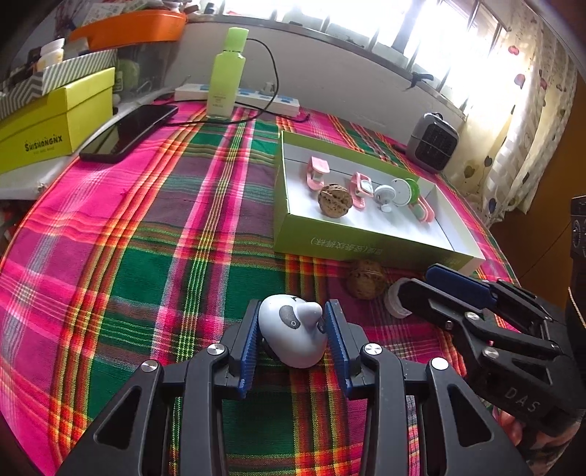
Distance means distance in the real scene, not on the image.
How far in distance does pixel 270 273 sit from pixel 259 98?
1.217 feet

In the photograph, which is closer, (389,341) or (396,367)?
(396,367)

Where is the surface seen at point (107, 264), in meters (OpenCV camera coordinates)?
(-0.124, 0.011, 0.112)

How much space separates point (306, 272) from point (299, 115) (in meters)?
0.397

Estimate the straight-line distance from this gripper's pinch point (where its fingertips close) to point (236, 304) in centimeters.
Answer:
3.3

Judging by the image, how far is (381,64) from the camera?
444 millimetres

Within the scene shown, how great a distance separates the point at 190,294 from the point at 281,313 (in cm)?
5.8

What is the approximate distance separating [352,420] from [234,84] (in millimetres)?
401

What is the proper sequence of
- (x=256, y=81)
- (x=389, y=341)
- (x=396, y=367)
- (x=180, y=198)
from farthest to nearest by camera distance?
1. (x=256, y=81)
2. (x=180, y=198)
3. (x=389, y=341)
4. (x=396, y=367)

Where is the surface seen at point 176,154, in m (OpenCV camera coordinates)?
(-0.127, -0.103, 0.208)

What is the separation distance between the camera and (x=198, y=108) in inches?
12.71

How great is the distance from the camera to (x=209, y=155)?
22.1 centimetres

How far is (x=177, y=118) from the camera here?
0.899ft

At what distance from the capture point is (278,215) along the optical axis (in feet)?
0.515

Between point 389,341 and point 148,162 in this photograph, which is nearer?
point 389,341

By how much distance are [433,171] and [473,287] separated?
0.453 metres

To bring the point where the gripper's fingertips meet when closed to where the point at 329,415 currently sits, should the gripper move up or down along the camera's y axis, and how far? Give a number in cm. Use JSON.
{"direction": "down", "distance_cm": 5.6}

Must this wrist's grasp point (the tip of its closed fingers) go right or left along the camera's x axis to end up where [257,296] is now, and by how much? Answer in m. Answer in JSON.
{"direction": "left", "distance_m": 0.022}

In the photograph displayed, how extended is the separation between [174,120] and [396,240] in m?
0.336

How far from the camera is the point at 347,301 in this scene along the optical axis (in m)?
0.150

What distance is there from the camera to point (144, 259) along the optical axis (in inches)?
4.94

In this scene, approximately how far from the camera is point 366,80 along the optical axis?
0.485m

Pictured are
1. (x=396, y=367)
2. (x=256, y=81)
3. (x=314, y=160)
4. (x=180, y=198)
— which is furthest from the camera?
(x=256, y=81)

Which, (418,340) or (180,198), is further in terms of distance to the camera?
(180,198)

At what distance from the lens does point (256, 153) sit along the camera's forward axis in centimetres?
24.4

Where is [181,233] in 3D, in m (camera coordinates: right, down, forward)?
(-0.080, -0.011, 0.147)

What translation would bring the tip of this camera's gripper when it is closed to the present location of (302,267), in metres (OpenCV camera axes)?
(0.007, -0.022, 0.027)
